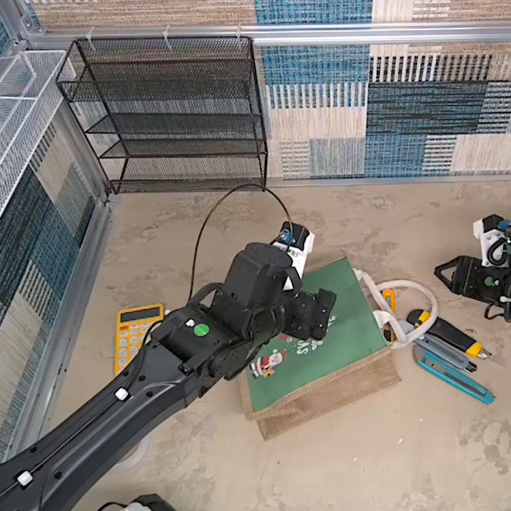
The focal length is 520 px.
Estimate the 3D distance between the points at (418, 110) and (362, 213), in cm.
25.9
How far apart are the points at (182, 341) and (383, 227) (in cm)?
68.9
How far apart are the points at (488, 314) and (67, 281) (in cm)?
87.4
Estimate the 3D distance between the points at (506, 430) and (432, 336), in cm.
19.8
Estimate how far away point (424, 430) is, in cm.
87.1
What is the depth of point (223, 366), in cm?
52.8
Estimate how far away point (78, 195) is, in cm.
117.4
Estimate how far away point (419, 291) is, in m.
1.02
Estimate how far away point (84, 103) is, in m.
1.09
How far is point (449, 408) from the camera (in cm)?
90.2
